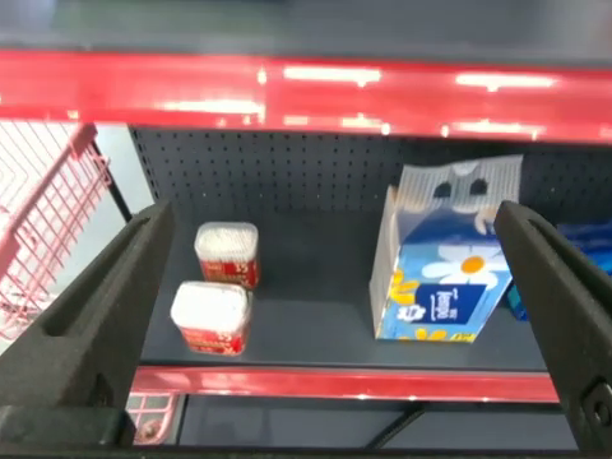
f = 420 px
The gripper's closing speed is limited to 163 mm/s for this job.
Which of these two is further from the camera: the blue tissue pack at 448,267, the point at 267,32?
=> I think the blue tissue pack at 448,267.
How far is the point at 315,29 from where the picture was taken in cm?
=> About 26.8 cm from the camera.
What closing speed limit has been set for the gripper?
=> The gripper's closing speed limit is 163 mm/s.
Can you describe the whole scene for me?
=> A dark shelf with shiny red edges and a perforated back panel holds two small white-topped containers with red labels on the left and a blue flower-patterned pack on the right. More blue packaging is partly hidden at the far right, and red wire mesh is visible on the left. Dark gripper fingers reach in from both sides.
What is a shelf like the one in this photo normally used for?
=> Holding and displaying goods
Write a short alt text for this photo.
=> A gripper faces a dark shelf with red edges that holds a few packaged goods.
